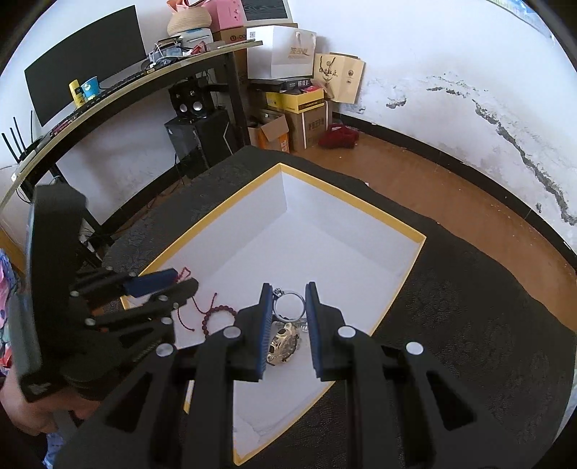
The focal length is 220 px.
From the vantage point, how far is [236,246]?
0.348 meters

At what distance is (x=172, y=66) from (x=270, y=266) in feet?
2.276

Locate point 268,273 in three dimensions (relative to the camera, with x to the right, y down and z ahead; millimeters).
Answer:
(-32, 56, 332)

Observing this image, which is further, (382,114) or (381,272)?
(382,114)

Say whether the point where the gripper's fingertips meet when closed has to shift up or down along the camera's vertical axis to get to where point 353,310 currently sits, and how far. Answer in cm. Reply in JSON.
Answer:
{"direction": "down", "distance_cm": 6.6}

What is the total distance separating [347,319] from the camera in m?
0.276

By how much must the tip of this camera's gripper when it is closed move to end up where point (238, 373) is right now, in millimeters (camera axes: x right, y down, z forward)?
(-19, 12, -64)

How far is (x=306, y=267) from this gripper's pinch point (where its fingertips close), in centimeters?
20.4

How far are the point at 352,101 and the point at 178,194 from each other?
1.304 m

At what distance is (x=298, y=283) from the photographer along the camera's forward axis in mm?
317

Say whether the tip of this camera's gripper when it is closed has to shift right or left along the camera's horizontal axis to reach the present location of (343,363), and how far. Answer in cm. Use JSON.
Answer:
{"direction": "right", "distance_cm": 1.8}

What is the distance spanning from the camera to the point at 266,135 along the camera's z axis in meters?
1.065

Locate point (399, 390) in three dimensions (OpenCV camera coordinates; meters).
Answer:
(0.040, 0.056, 0.058)

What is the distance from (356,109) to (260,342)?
1.679 m

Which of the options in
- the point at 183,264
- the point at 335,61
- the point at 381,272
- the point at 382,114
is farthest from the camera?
the point at 382,114

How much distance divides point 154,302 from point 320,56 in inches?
62.50

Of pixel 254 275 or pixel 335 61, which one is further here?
pixel 335 61

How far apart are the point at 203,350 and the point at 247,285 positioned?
0.849 feet

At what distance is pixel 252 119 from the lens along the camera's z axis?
1.241 meters

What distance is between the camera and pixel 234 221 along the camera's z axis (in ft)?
1.043

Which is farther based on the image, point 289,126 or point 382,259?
point 289,126

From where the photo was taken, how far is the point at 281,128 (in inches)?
44.03

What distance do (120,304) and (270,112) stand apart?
1.237m

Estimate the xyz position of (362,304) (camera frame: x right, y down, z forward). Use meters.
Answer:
(0.103, 0.095, 0.285)

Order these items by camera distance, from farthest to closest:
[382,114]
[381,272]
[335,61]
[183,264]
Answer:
[382,114], [335,61], [381,272], [183,264]

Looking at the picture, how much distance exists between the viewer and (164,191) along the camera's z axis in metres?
1.249

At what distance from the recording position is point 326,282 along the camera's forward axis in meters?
0.313
